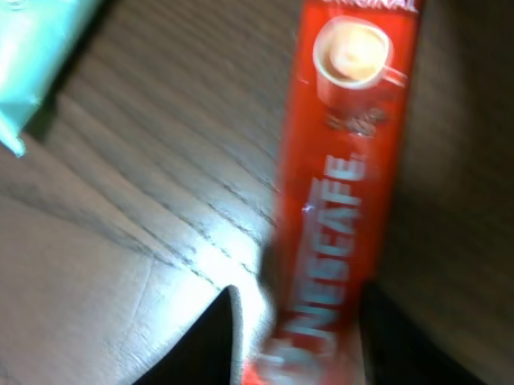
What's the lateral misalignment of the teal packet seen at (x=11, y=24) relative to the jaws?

Left: 7.1 centimeters.

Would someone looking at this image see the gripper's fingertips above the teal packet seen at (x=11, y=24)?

No.

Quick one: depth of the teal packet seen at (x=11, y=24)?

9.2 centimeters.

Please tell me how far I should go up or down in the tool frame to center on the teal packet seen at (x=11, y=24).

Up: 6.9 centimeters.

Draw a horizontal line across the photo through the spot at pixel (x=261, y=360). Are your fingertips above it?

Yes.

